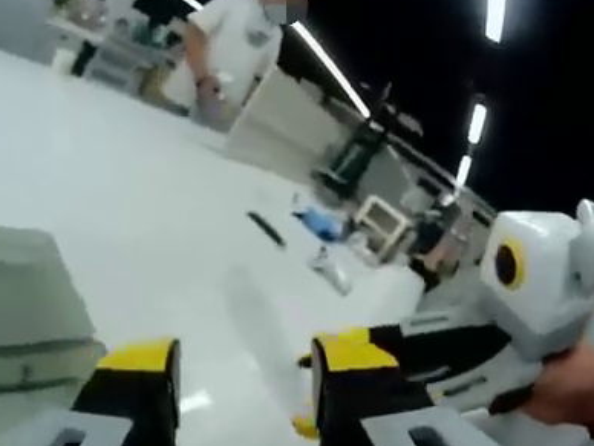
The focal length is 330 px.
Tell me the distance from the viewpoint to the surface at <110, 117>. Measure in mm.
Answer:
710 mm
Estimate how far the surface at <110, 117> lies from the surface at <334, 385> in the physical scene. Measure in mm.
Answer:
856 mm
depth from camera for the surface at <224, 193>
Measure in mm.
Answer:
772 mm
